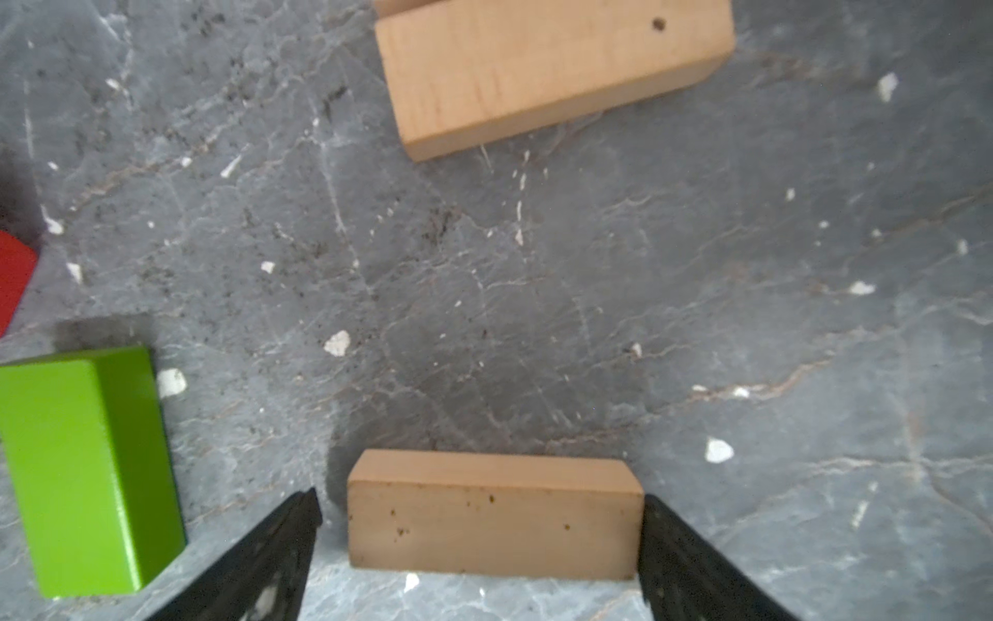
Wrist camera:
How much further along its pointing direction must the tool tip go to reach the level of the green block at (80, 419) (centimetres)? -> Moving straight along its axis, the tool tip reaches the level of the green block at (80, 419) after 0.6 cm.
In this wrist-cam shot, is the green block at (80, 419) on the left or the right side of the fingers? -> To line up with the green block at (80, 419), the gripper must shift left.
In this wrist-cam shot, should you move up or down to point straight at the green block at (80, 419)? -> Going by the hand-eye camera, the hand must shift toward the green block at (80, 419) up.
